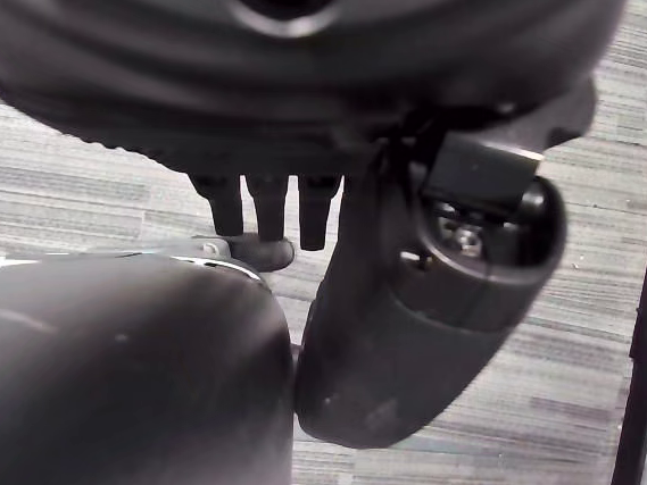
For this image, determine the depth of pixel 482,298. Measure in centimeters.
The camera sees pixel 482,298 at a depth of 5 centimeters.
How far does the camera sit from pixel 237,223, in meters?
Relative to the camera, pixel 237,223 sits at a depth of 0.16 meters.
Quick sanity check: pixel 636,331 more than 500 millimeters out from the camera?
yes
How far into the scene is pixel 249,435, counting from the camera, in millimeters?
Measured from the camera, pixel 249,435 is 68 millimeters away.
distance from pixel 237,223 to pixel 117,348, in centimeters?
Taking depth into account, pixel 237,223 and pixel 117,348 are 10 centimeters apart.
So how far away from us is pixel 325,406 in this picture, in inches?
The distance from the camera to pixel 325,406 is 3 inches.
